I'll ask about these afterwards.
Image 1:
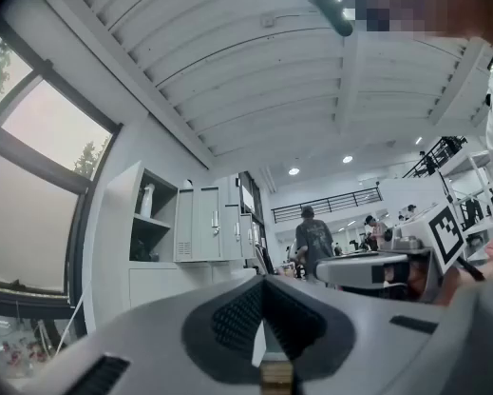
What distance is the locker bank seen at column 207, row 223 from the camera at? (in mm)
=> 762
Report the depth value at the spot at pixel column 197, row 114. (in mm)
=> 1505
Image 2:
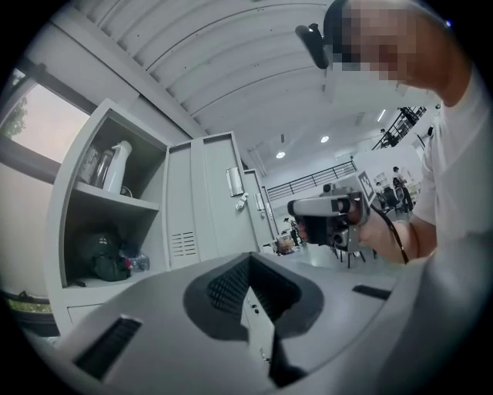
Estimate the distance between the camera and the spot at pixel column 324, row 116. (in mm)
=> 1425
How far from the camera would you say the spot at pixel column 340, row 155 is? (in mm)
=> 5883
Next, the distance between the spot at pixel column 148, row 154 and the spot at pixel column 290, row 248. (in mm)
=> 5177
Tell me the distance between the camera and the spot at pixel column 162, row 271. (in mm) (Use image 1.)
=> 568
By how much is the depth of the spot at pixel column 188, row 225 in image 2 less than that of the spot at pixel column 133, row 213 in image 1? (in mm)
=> 236
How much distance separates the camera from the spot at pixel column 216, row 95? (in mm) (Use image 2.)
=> 1030
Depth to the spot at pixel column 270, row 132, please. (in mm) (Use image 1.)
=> 1811
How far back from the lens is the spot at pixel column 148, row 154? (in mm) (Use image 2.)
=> 352
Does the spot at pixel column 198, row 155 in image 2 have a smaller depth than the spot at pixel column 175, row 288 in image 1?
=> yes
